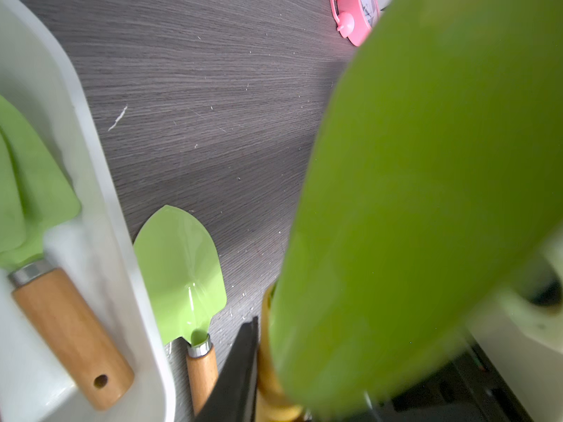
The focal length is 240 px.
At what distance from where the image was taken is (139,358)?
5.11 inches

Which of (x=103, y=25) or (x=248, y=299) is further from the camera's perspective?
(x=248, y=299)

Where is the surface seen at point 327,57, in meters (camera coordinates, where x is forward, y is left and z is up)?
(0.391, -0.077, 0.244)

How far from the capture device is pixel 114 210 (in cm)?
11.1

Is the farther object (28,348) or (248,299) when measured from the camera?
(248,299)

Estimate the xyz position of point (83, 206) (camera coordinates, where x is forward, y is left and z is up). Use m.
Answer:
(0.131, 0.112, 0.002)

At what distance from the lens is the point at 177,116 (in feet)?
0.660

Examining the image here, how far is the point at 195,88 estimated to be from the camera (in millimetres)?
215

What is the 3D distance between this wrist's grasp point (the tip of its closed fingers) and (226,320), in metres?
0.148

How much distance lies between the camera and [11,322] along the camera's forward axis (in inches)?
4.95

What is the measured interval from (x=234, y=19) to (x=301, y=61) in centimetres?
11.7

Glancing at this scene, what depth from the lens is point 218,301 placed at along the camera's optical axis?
0.208m

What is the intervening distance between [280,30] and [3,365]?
379 millimetres

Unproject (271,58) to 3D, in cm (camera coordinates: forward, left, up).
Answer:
(29.1, 1.3, 17.9)

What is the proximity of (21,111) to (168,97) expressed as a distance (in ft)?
0.299

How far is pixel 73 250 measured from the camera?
14.1cm

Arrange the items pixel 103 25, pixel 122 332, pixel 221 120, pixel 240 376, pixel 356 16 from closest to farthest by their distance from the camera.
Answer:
pixel 240 376 → pixel 122 332 → pixel 103 25 → pixel 221 120 → pixel 356 16

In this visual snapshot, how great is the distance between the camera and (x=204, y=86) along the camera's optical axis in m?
0.221

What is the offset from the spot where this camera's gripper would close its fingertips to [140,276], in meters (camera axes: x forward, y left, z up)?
(0.021, 0.070, 0.017)

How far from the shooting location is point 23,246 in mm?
121

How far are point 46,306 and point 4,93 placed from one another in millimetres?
111

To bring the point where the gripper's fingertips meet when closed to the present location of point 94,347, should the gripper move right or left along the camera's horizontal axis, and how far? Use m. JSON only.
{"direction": "left", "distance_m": 0.100}

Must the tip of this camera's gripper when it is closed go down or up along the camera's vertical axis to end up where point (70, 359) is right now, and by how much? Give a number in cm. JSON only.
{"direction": "down", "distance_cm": 2.4}

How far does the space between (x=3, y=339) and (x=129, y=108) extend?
14.8 centimetres

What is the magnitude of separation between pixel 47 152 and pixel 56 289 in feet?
0.225

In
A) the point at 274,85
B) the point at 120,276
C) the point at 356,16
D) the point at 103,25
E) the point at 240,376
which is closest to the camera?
the point at 240,376
